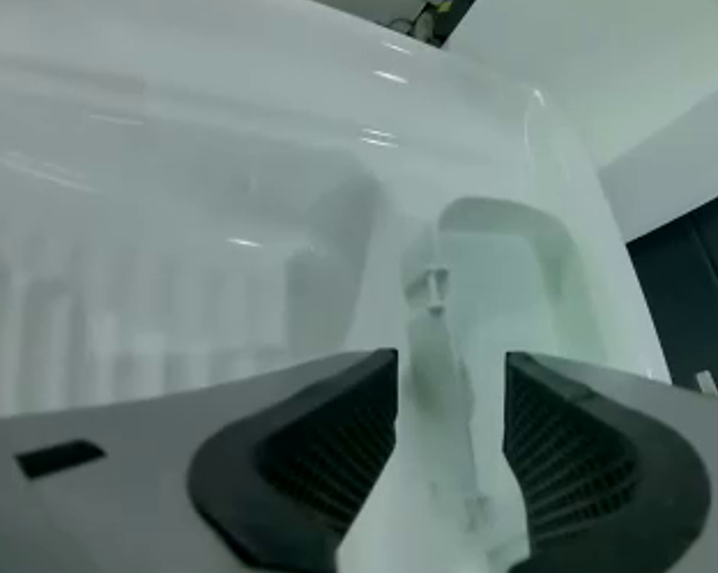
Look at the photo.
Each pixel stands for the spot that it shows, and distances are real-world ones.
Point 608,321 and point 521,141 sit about 10 centimeters from each other.
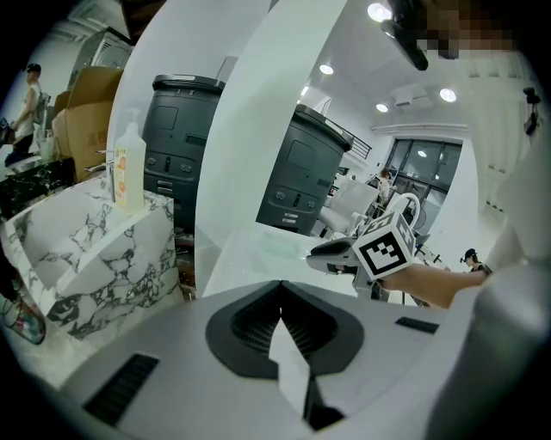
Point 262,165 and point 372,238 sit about 33 centimeters from each other.
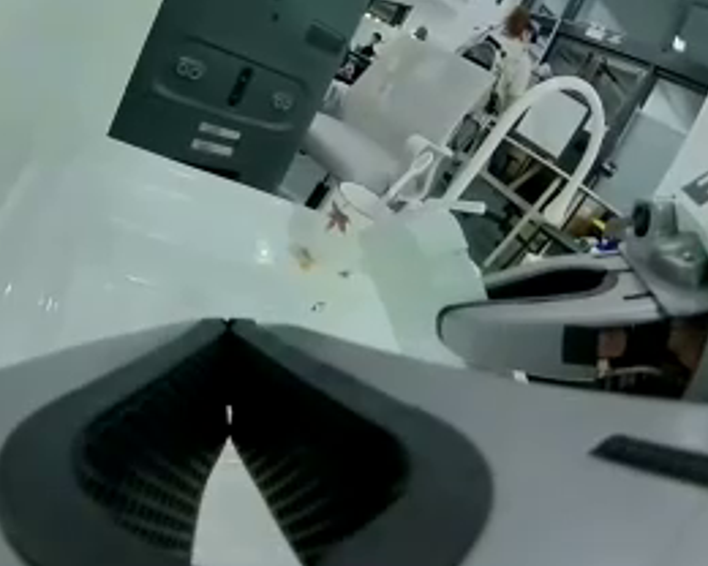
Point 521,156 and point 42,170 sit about 321 centimeters from each other.
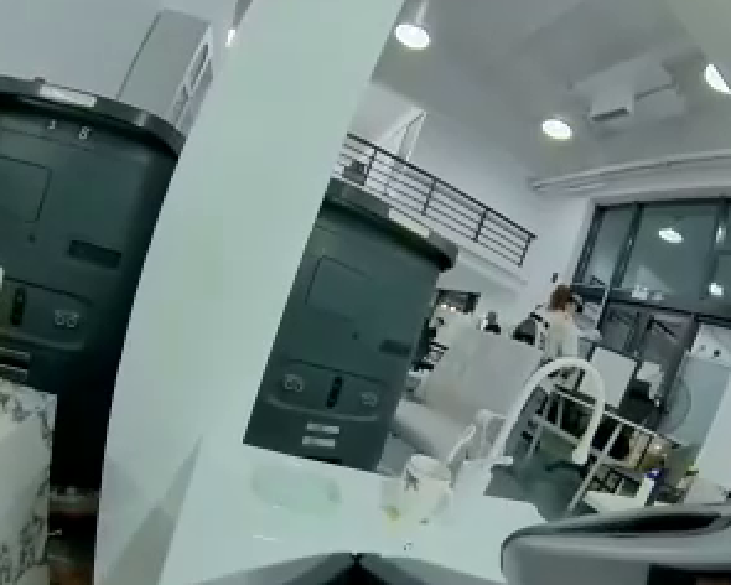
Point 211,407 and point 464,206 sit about 696 centimeters from each other.
